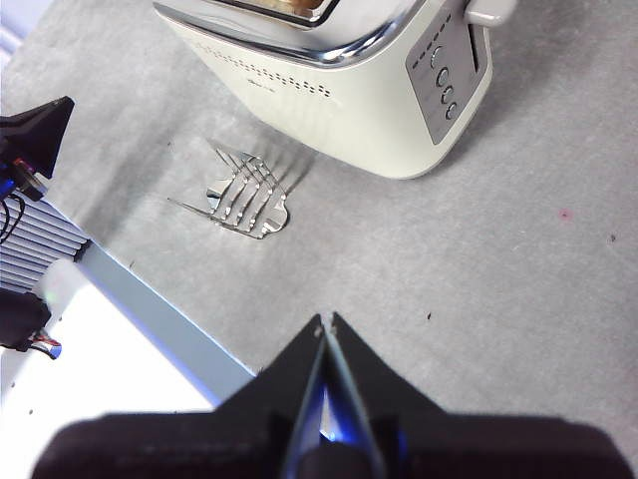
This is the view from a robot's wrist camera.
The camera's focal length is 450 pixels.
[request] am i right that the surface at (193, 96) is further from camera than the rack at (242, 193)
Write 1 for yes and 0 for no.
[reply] 1
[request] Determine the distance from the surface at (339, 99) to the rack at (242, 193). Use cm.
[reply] Roughly 21.2 centimeters
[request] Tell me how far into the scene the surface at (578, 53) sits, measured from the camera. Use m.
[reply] Roughly 0.391 meters
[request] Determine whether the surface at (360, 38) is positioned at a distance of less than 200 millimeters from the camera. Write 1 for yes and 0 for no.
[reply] 0
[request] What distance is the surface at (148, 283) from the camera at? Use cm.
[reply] Roughly 49.7 centimeters
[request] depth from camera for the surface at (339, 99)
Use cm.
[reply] Roughly 30.2 centimeters
